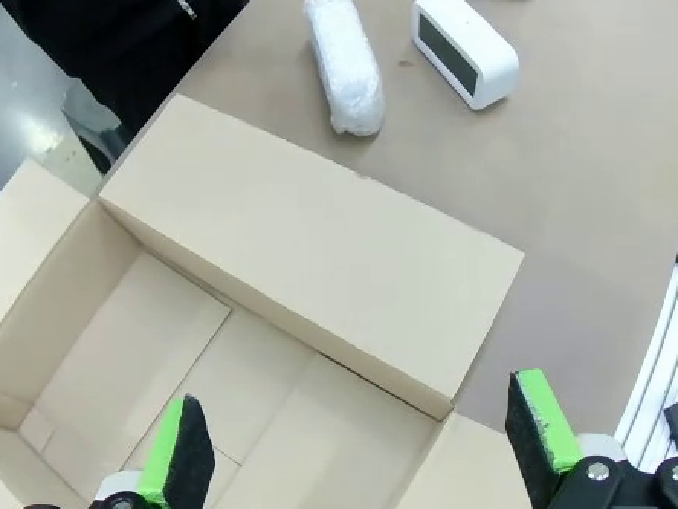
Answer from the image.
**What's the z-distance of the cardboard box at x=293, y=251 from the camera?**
Somewhere near 41.5 centimetres.

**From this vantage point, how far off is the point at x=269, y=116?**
About 60.3 centimetres from the camera.

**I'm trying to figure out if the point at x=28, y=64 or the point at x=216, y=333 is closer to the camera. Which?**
The point at x=216, y=333, it seems.

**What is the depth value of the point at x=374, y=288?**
39.8 centimetres from the camera.

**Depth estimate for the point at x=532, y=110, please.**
It's 57.1 centimetres away.

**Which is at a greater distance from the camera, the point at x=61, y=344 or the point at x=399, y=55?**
The point at x=399, y=55, by depth.

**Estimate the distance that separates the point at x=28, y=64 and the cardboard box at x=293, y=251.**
~223.7 centimetres

